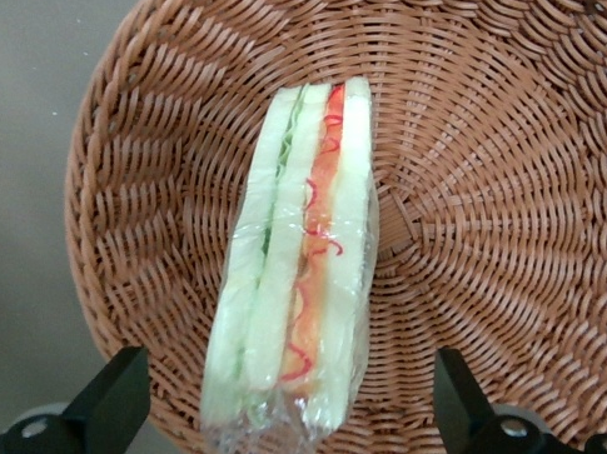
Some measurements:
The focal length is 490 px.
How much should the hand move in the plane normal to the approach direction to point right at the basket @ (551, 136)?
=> right 4.8 in, up 2.8 in
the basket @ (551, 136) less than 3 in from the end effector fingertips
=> no
